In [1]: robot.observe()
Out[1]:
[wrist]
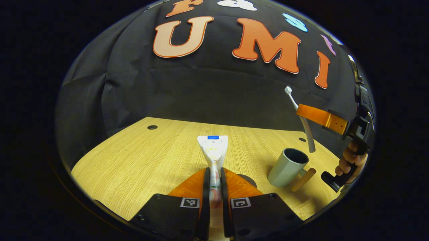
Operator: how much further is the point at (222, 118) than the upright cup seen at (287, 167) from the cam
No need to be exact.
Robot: The depth gap between the upright cup seen at (287, 167) and the farther point at (222, 118) is 41 cm.
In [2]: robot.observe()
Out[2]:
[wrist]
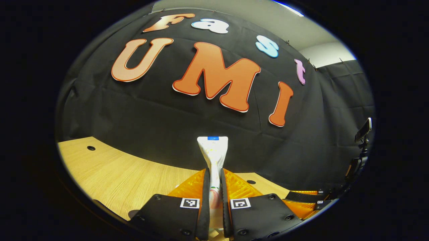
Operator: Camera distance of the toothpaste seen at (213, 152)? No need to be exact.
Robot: The estimated depth of the toothpaste seen at (213, 152) from the camera is 14 cm.
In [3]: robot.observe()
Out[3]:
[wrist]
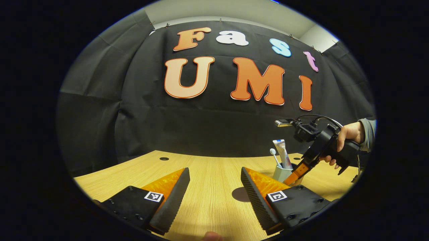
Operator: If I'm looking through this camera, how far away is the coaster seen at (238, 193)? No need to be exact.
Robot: Relative to the camera, the coaster seen at (238, 193) sits at a depth of 29 cm.
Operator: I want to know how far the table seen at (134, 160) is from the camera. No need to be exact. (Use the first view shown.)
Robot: The table seen at (134, 160) appears at a camera distance of 21 cm.
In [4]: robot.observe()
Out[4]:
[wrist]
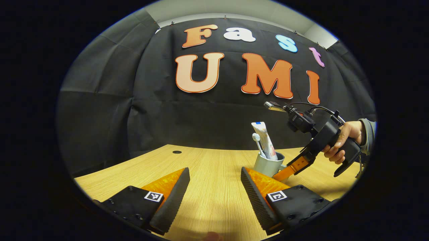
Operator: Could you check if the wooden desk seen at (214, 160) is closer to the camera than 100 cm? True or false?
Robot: true
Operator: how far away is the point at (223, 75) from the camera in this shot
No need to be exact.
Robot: The distance between the lens and the point at (223, 75) is 57 cm.
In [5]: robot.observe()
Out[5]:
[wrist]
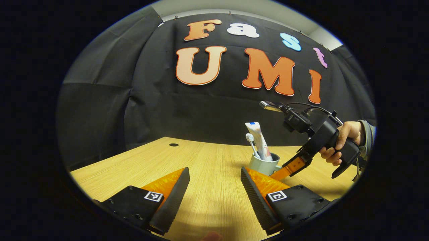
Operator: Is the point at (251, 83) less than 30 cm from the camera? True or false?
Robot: false
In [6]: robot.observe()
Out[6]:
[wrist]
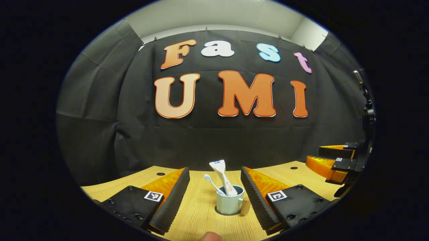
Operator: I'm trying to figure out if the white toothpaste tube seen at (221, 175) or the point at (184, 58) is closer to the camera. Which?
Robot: From the camera's viewpoint, the closer of the white toothpaste tube seen at (221, 175) and the point at (184, 58) is the white toothpaste tube seen at (221, 175).
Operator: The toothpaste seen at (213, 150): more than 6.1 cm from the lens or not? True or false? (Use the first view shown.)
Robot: true
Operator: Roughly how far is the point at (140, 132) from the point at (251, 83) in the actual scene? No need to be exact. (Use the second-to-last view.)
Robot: Measured point to point, the point at (140, 132) and the point at (251, 83) are 77 cm apart.
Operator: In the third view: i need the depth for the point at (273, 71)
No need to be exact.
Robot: Seen from the camera, the point at (273, 71) lies at a depth of 57 cm.
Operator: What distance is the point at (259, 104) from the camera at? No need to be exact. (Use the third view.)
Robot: The depth of the point at (259, 104) is 61 cm.
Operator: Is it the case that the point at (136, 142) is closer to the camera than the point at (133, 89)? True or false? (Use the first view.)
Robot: true
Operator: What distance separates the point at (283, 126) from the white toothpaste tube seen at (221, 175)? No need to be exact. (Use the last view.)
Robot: Going straight from the point at (283, 126) to the white toothpaste tube seen at (221, 175) covers 59 cm.
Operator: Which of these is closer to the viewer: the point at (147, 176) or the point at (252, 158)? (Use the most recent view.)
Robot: Between the point at (147, 176) and the point at (252, 158), the one that comes first in depth is the point at (147, 176).
